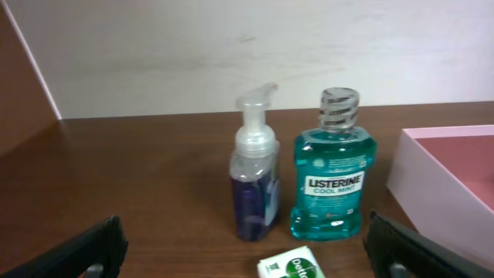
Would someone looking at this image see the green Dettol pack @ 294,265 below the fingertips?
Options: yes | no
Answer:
yes
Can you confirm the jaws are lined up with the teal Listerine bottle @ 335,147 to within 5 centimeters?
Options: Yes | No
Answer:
No
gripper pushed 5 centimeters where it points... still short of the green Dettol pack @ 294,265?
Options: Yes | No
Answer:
Yes
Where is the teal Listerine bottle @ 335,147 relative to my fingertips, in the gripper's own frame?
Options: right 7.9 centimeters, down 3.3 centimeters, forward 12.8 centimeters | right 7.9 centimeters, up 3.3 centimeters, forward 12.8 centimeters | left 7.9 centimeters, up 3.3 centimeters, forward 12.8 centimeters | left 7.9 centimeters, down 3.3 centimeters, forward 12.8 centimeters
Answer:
right 7.9 centimeters, down 3.3 centimeters, forward 12.8 centimeters
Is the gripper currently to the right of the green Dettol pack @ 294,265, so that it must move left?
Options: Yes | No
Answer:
No
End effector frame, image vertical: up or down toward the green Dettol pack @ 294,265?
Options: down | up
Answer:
down
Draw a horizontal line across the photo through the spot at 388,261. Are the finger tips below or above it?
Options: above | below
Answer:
above
